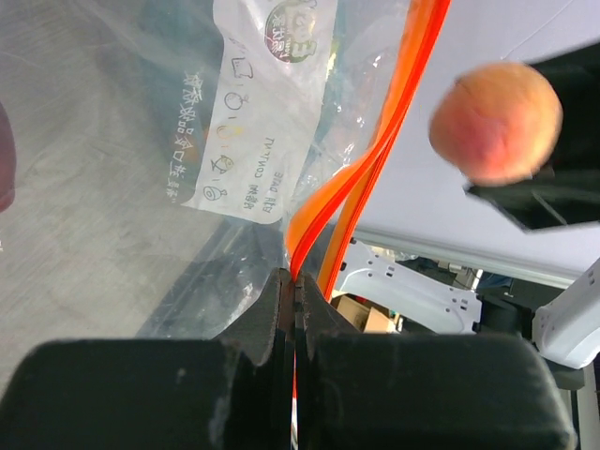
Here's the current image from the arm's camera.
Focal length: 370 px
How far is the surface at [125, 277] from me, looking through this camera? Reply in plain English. It's about 35.4 cm away.
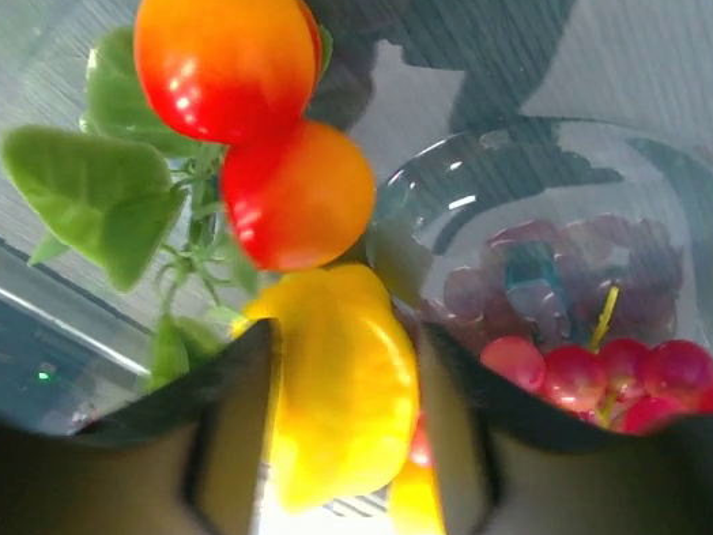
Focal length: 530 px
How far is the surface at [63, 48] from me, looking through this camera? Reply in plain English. It's about 12.5 cm away.
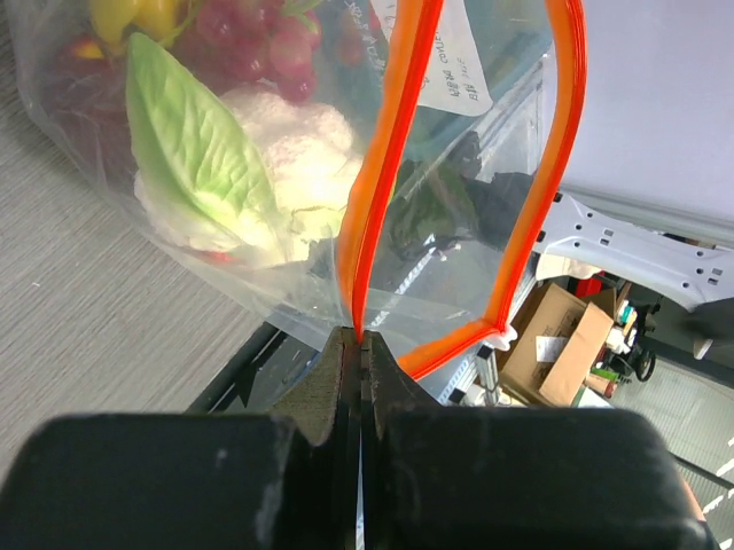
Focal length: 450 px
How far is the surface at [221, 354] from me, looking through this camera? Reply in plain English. It's about 41.0 cm away.
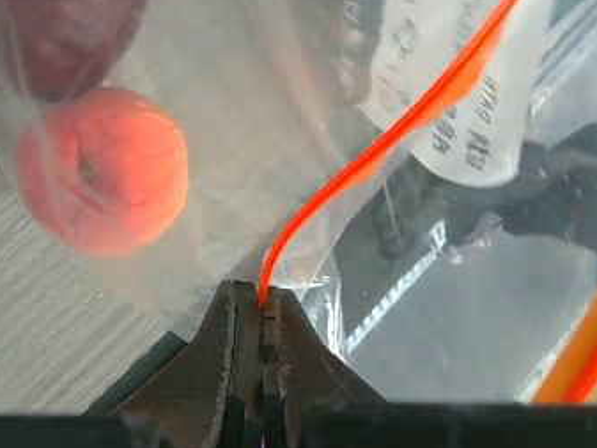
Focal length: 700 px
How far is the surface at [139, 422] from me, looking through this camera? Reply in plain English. It's about 3.4 cm away.
